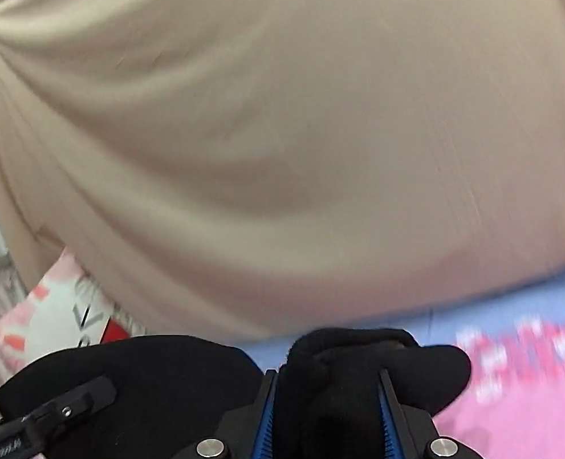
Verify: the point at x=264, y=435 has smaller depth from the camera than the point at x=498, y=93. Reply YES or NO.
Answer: YES
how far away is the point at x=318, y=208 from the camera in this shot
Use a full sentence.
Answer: From the viewpoint of this photo, the point at x=318, y=208 is 44.4 cm away.
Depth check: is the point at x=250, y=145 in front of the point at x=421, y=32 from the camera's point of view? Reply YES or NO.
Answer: NO
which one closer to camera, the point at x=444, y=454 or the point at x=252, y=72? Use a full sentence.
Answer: Of the point at x=444, y=454 and the point at x=252, y=72, the one in front from the camera's view is the point at x=444, y=454.
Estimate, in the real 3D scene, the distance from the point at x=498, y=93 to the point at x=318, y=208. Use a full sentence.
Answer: Measured in 3D, the distance from the point at x=498, y=93 to the point at x=318, y=208 is 26.2 cm.
